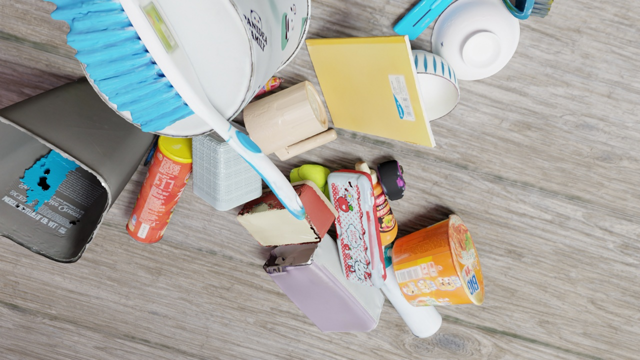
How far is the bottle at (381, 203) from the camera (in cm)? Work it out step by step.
Opposite edges: (364, 161), (392, 242)
Real size across the view ≈ 14.4 cm
Size in pixels = √((392 − 364)² + (242 − 161)²) = 86 px
Focal length ≈ 460 px
Distance from the camera = focal length × real size ÷ size in pixels = 460 × 14.4 ÷ 86 = 77.0 cm
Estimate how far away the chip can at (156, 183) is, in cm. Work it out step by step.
Opposite edges: (181, 138), (143, 243)
Real size across the view ≈ 19.6 cm
Size in pixels = √((181 − 143)² + (243 − 138)²) = 112 px
Distance from the camera = focal length × real size ÷ size in pixels = 460 × 19.6 ÷ 112 = 80.5 cm
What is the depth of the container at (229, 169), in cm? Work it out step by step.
Opposite edges: (192, 138), (254, 199)
Real size across the view ≈ 13.9 cm
Size in pixels = √((254 − 192)² + (199 − 138)²) = 87 px
Distance from the camera = focal length × real size ÷ size in pixels = 460 × 13.9 ÷ 87 = 73.5 cm
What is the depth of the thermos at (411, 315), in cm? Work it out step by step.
Opposite edges: (382, 246), (439, 328)
Real size across the view ≈ 18.6 cm
Size in pixels = √((439 − 382)² + (328 − 246)²) = 100 px
Distance from the camera = focal length × real size ÷ size in pixels = 460 × 18.6 ÷ 100 = 85.6 cm
